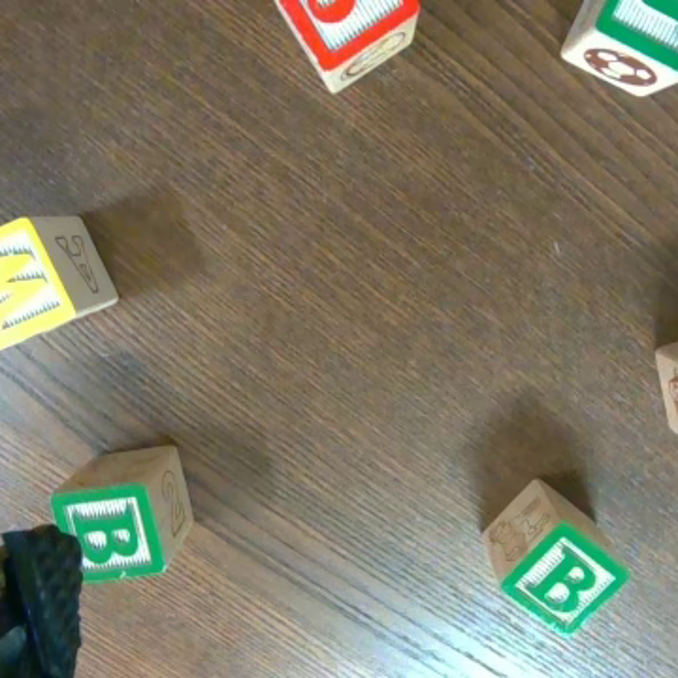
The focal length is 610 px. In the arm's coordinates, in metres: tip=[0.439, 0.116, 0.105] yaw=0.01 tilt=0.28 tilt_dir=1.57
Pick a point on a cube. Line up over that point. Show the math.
Cube: pixel (27, 275)
Spot straight below the gripper: (376, 381)
Gap right in the image ≈ -0.096 m
Gap up in the image ≈ 0.038 m
Image right, in the arm's axes = (cos(yaw), sin(yaw)) = (cos(0.01), sin(0.01)) = (1.000, 0.010)
Image up, in the arm's axes = (-sin(yaw), cos(yaw)) = (-0.010, 1.000)
Move = gap right * image right + gap up * image up = -0.096 * (1.000, 0.010) + 0.038 * (-0.010, 1.000) = (-0.096, 0.037) m
New position = tip + move = (0.439, 0.116) + (-0.096, 0.037) = (0.343, 0.153) m
Length of the move = sqrt((-0.096)^2 + 0.037^2) = 0.103 m
Lined up before moving (within 0.02 m)? 0.103 >= 0.02, so no
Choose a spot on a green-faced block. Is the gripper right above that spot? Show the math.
Green-faced block: pixel (558, 573)
Spot straight below the gripper: (376, 381)
Gap right in the image ≈ 0.056 m
Gap up in the image ≈ -0.052 m
Image right, in the arm's axes = (cos(yaw), sin(yaw)) = (cos(0.01), sin(0.01)) = (1.000, 0.010)
Image up, in the arm's axes = (-sin(yaw), cos(yaw)) = (-0.010, 1.000)
Move = gap right * image right + gap up * image up = 0.056 * (1.000, 0.010) + (-0.052) * (-0.010, 1.000) = (0.057, -0.051) m
New position = tip + move = (0.439, 0.116) + (0.057, -0.051) = (0.496, 0.065) m
Length of the move = sqrt(0.057^2 + (-0.051)^2) = 0.076 m
Lined up (within 0.02 m)? 0.076 >= 0.02, so no
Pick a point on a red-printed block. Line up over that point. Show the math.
Red-printed block: pixel (353, 31)
Spot straight below the gripper: (376, 381)
Gap right in the image ≈ -0.006 m
Gap up in the image ≈ 0.100 m
Image right, in the arm's axes = (cos(yaw), sin(yaw)) = (cos(0.01), sin(0.01)) = (1.000, 0.010)
Image up, in the arm's axes = (-sin(yaw), cos(yaw)) = (-0.010, 1.000)
Move = gap right * image right + gap up * image up = -0.006 * (1.000, 0.010) + 0.100 * (-0.010, 1.000) = (-0.007, 0.100) m
New position = tip + move = (0.439, 0.116) + (-0.007, 0.100) = (0.432, 0.216) m
Length of the move = sqrt((-0.007)^2 + 0.100^2) = 0.100 m
Lined up before moving (within 0.02 m)? 0.100 >= 0.02, so no
